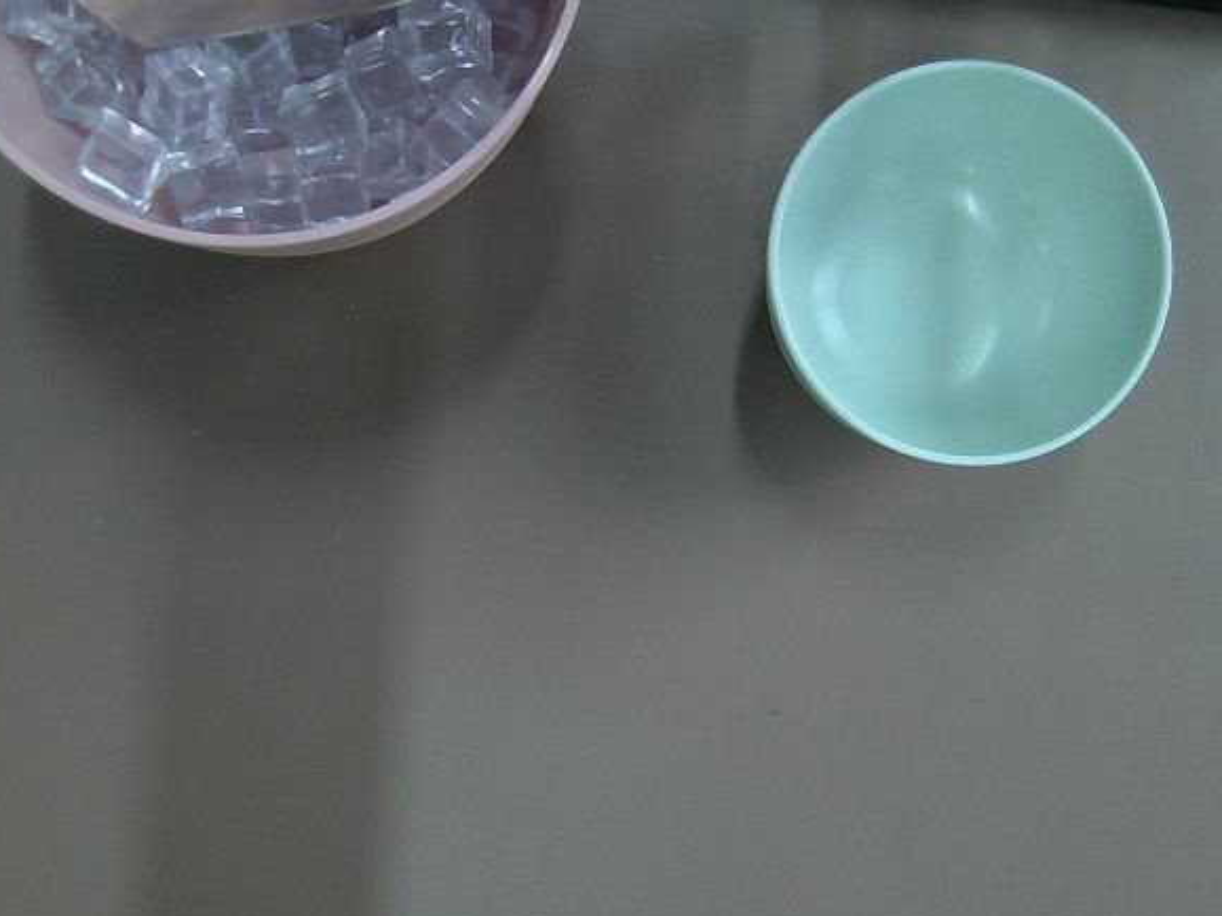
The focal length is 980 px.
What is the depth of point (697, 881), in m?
0.371
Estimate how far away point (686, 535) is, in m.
0.374
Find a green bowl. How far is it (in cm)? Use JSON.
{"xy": [971, 241], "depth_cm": 36.9}
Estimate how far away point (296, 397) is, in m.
0.370
